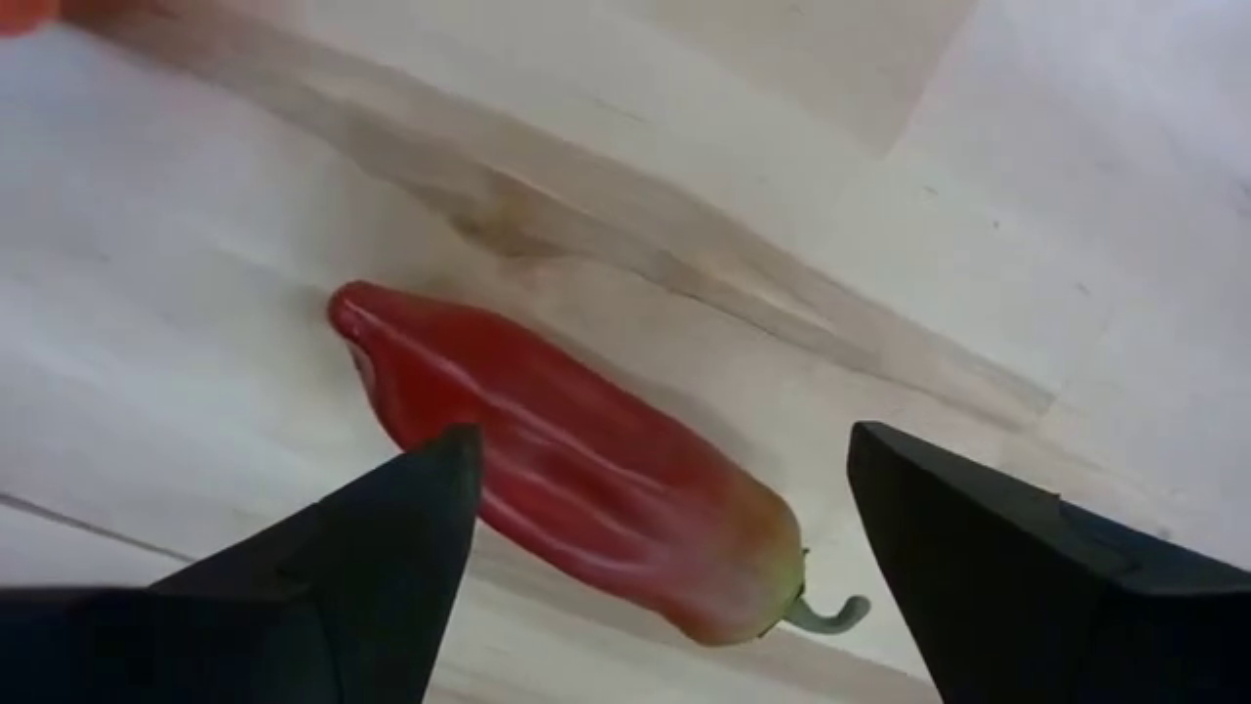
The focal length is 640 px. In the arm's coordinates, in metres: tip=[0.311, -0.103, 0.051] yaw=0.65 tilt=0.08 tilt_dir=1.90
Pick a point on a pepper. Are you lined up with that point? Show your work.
Pepper: pixel (618, 497)
Spot straight below the gripper: (656, 355)
Gap right in the picture ~ -0.010 m
Gap up in the picture ~ -0.024 m
Picture right, in the arm's axes = (cos(yaw), sin(yaw)) = (cos(0.65), sin(0.65)) = (0.796, 0.605)
Picture up, in the arm's axes = (-sin(yaw), cos(yaw)) = (-0.605, 0.796)
Move = gap right * picture right + gap up * picture up = -0.010 * (0.796, 0.605) + (-0.024) * (-0.605, 0.796) = (0.007, -0.025) m
New position = tip + move = (0.311, -0.103) + (0.007, -0.025) = (0.318, -0.128) m
Length of the move = sqrt(0.007**2 + (-0.025)**2) = 0.026 m
Lined up (within 0.02 m)? 0.026 >= 0.02, so no
